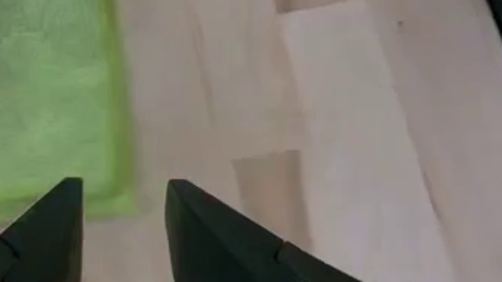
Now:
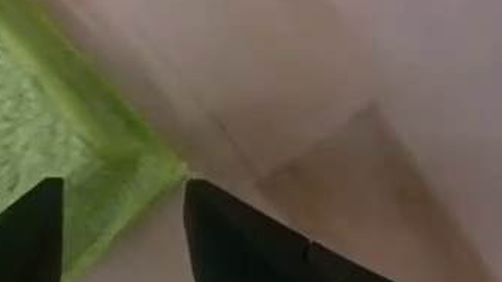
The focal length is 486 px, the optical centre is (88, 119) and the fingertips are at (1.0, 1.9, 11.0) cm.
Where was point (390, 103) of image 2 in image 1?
[304, 155]
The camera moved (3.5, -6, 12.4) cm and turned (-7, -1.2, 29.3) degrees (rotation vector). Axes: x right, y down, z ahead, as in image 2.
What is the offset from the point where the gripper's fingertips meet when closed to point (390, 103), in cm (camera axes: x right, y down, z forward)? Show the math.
In image 1: (304, 155)
Lens distortion: small
With the camera's turn undone = (304, 155) rotated by (7, 1.2, -29.3) degrees = (293, -17)
Shift in y = -17 − 103 = -120 px
Pixels from centre = -17 − 119 = -136 px
Depth = (focal length × move down − pixels from centre × move ahead) / shift = (486 × (-6) − (-136) × 12.4) / (-120) = (-2916 − (-1686.4)) / (-120) = -1229.6 / (-120) = 10.2 cm
Right of the camera = (x − centre x) × depth / focal length = (390 − 88) × 10.2 / 486 = 6.3 cm
Down from the camera = (y − centre y) × depth / focal length = (103 − 119) × 10.2 / 486 = -0.3 cm
From the fingertips = (right, down, depth) − fingertips = (6.3, -0.3, 10.2) − (1.0, 1.9, 11.0) = (5.3, -2.2, -0.8) cm
Between the fingers? no
